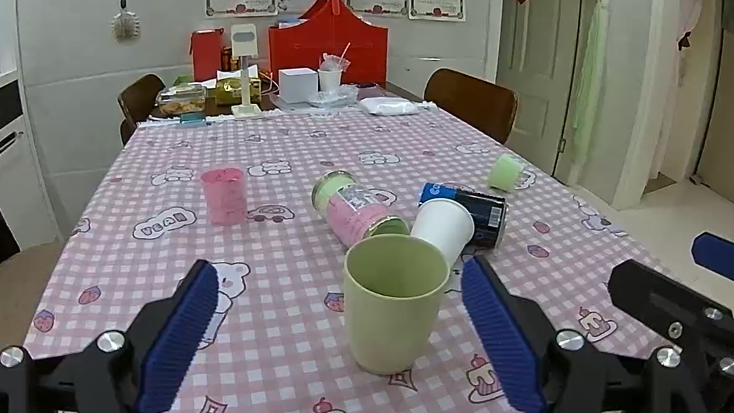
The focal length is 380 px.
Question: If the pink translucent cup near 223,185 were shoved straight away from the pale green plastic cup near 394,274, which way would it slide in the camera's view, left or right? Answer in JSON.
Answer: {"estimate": "left"}

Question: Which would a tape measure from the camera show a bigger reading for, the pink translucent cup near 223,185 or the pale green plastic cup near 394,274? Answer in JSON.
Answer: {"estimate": "the pink translucent cup"}

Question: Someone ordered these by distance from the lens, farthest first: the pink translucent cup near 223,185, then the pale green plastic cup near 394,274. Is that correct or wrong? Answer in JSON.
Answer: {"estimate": "correct"}

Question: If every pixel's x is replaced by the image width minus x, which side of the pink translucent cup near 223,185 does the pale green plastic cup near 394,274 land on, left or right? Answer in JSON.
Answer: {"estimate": "left"}

